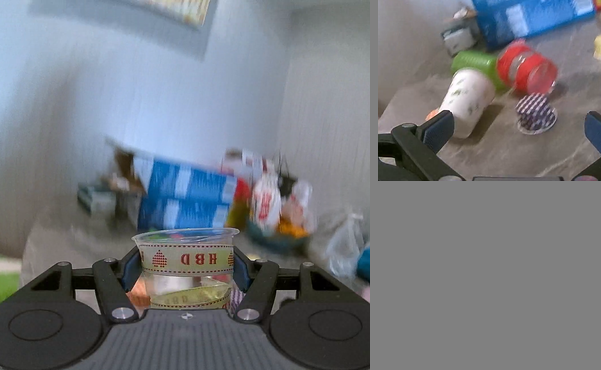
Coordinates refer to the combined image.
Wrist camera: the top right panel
In camera coordinates, point 596,21 has a depth of 0.496 metres.
Straight-line distance, the white cup @ 466,100 to point 487,35: 0.308 metres.
The depth of the small striped cup @ 535,111 is 0.254 metres.
The depth of the white cup @ 466,100 is 0.297 metres.
When point 487,35 and point 400,15 are compared by distance to the camera, the closer is point 487,35.
In terms of distance to the camera, between point 533,84 and point 590,9 the larger belongs to point 590,9.
Checking point 517,125 against point 399,105, the one with less depth is point 517,125.
